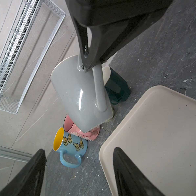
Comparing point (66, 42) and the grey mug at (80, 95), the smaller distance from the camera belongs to the grey mug at (80, 95).
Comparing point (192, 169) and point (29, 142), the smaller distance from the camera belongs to point (192, 169).
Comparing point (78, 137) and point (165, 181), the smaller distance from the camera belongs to point (165, 181).
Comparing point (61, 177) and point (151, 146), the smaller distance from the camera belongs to point (151, 146).
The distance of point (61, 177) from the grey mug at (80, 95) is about 19.9 inches.
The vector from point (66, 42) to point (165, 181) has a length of 21.7 inches.
